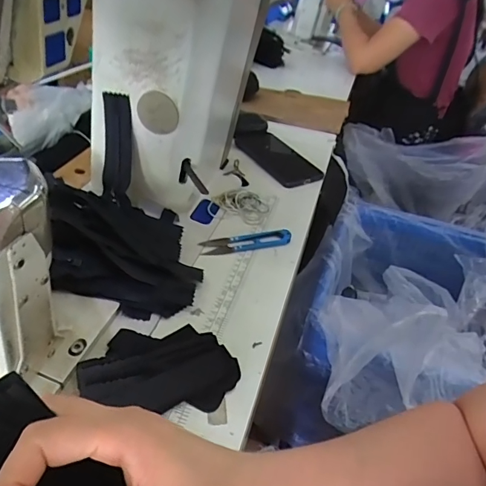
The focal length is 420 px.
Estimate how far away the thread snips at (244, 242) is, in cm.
52.0
